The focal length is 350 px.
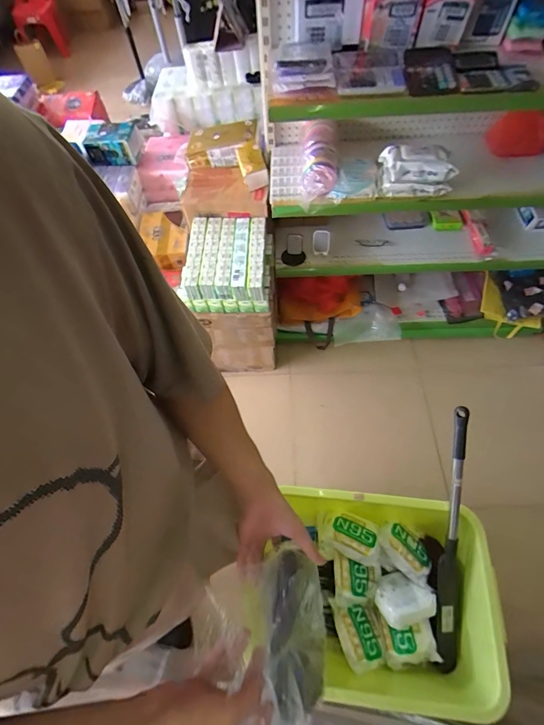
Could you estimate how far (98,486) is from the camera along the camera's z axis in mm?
251

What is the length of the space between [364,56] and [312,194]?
1.102ft

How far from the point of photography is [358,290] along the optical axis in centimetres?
159.8

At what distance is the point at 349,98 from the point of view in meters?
0.865

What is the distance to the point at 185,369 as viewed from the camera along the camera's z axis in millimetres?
376

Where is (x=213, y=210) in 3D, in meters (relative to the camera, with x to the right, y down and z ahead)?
(-0.221, -0.573, 1.319)

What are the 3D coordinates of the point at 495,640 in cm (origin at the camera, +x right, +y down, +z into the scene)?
(45.6, 56.6, 71.2)

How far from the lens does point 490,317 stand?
1646 mm

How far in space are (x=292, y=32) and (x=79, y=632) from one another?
4.365ft

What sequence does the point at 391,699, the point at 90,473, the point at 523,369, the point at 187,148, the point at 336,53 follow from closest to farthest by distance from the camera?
the point at 90,473 → the point at 391,699 → the point at 336,53 → the point at 187,148 → the point at 523,369

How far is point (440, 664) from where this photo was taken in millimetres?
784

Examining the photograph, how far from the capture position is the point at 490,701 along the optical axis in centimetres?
65.7

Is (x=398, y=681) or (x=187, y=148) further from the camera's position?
(x=187, y=148)

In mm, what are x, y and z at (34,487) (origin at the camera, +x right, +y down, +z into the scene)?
(-139, 73, 205)

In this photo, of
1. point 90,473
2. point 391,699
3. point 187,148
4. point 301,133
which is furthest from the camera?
point 187,148

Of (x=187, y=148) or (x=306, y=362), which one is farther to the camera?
(x=306, y=362)

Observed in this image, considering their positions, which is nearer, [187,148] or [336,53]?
[336,53]

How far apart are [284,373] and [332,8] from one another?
1269 millimetres

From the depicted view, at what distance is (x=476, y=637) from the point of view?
732 millimetres

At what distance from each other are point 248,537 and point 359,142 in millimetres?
1350

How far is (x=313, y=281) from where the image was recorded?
151.0 cm

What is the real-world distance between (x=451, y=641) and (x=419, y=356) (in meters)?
1.156

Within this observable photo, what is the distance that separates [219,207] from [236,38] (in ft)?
2.562
